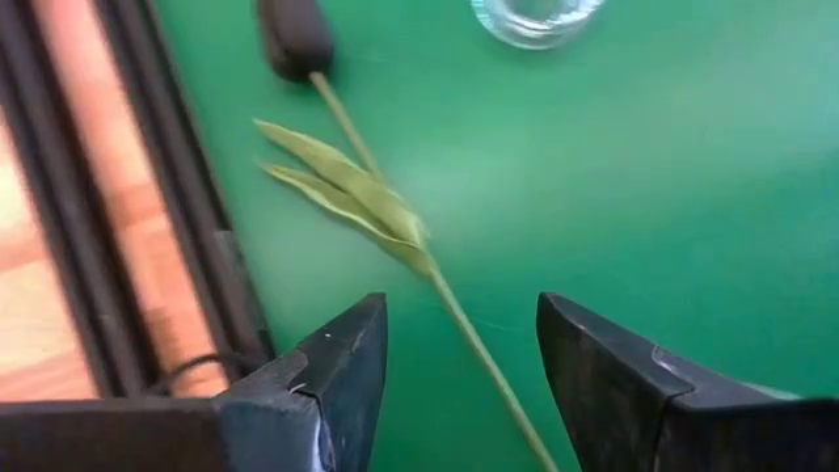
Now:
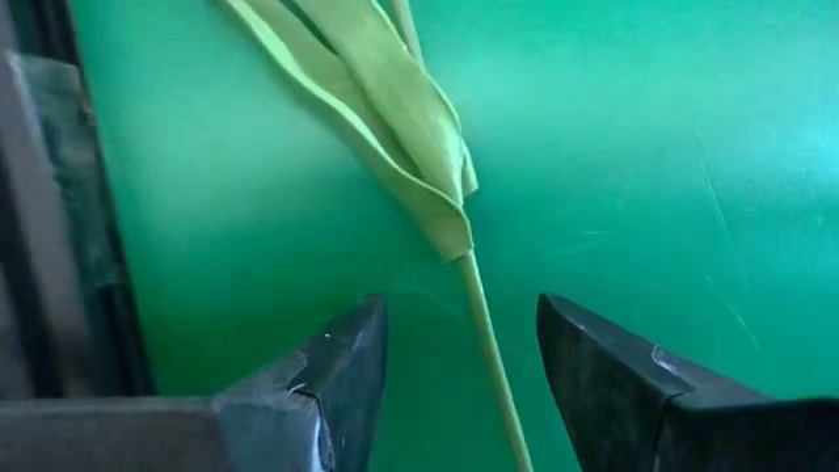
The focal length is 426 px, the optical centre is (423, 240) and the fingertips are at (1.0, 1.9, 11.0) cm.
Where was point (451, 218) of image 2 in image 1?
[417, 253]
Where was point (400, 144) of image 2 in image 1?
[385, 226]
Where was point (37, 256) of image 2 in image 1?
[238, 326]
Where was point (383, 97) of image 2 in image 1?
[372, 207]
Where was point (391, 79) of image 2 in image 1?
[374, 198]
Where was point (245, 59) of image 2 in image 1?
[306, 206]
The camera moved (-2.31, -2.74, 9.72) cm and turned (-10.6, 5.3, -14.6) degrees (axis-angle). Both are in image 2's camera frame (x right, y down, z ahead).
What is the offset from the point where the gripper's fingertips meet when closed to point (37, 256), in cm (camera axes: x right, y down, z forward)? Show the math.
Same point in image 1: (238, 326)
Lens distortion: small
Corrected for the turn = (238, 326) rotated by (10.6, -5.3, 14.6) degrees = (185, 193)
Shift in x = 185 − 37 = 148 px
Pixels from centre = 185 − 423 = -238 px
Depth = (focal length × move right − pixels from centre × move ahead) / shift = (426 × (-2.31) − (-238) × 9.72) / 148 = (-984.06 − (-2313.36)) / 148 = 1329.3 / 148 = 9.0 cm
Right of the camera ≈ -8.3 cm
Down from the camera ≈ 0.3 cm
Offset = (right, down, depth) − fingertips = (-8.3, 0.3, 9.0) − (1.0, 1.9, 11.0) = (-9.3, -1.6, -2.0) cm
Between the fingers? no
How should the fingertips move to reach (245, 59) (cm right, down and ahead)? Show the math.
Same point in image 1: (306, 206)
Lens distortion: small
Corrected for the turn = (306, 206) rotated by (10.6, -5.3, 14.6) degrees = (281, 87)
Shift in x = 281 − 245 = 36 px
Pixels from centre = 281 − 423 = -142 px
Depth = (focal length × move right − pixels from centre × move ahead) / shift = (426 × (-2.31) − (-142) × 9.72) / 36 = (-984.06 − (-1380.24)) / 36 = 396.18 / 36 = 11.0 cm
Right of the camera = (x − centre x) × depth / focal length = (245 − 423) × 11.0 / 426 = -4.6 cm
Down from the camera = (y − centre y) × depth / focal length = (59 − 240) × 11.0 / 426 = -4.7 cm
Offset = (right, down, depth) − fingertips = (-4.6, -4.7, 11.0) − (1.0, 1.9, 11.0) = (-5.6, -6.6, 0.0) cm
Between the fingers? no
